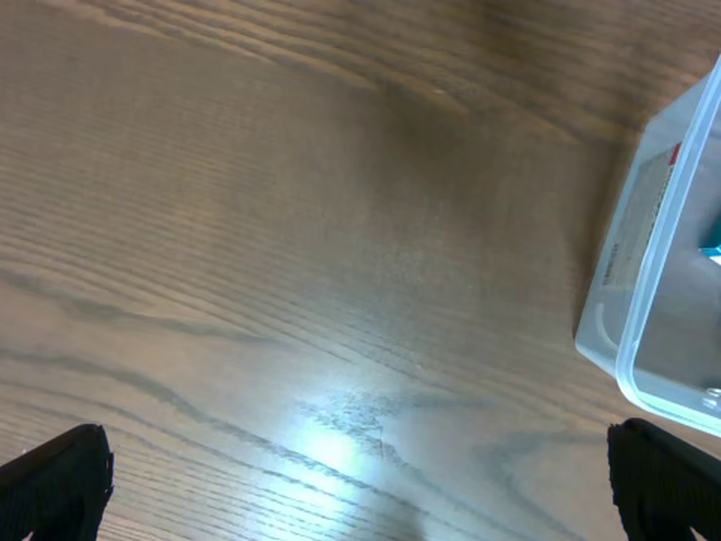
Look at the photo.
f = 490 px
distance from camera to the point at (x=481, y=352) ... 322 mm
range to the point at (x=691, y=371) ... 308 mm
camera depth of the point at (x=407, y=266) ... 326 mm
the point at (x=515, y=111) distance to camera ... 321 mm
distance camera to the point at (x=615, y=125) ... 315 mm
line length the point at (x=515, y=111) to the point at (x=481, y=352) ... 161 mm
